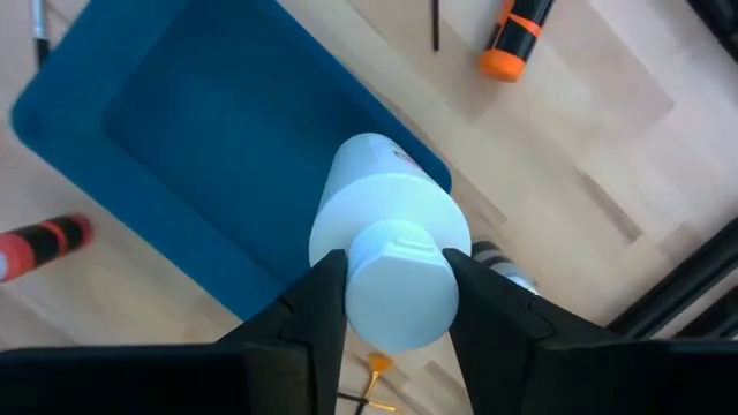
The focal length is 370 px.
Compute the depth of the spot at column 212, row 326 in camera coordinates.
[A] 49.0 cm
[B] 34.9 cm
B
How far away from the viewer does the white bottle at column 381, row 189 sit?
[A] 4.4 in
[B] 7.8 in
A
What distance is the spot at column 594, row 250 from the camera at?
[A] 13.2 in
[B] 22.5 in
A
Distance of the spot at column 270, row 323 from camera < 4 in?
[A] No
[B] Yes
B
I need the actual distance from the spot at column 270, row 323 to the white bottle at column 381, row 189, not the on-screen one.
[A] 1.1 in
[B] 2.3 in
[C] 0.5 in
B
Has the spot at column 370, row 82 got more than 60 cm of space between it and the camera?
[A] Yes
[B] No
B
